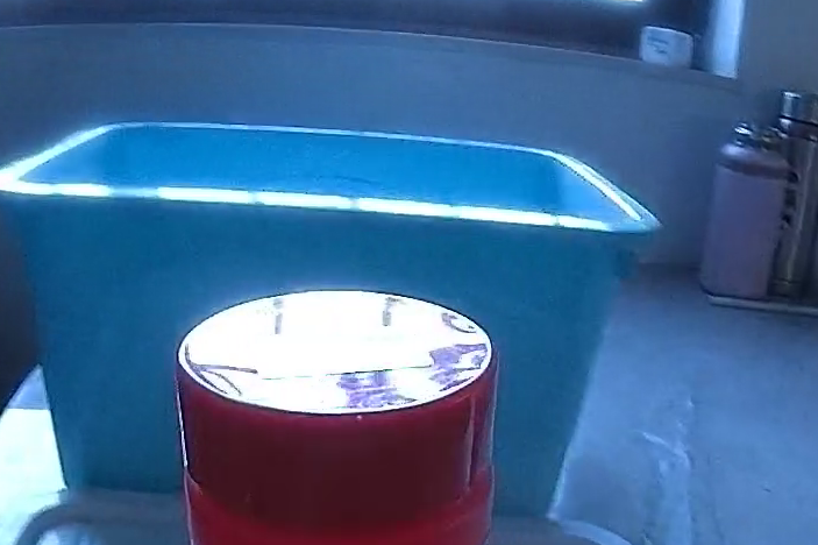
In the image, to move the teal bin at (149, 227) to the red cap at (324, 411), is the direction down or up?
down
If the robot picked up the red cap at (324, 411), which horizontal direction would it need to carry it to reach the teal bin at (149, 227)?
left
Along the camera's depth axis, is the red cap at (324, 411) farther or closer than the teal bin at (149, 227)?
closer
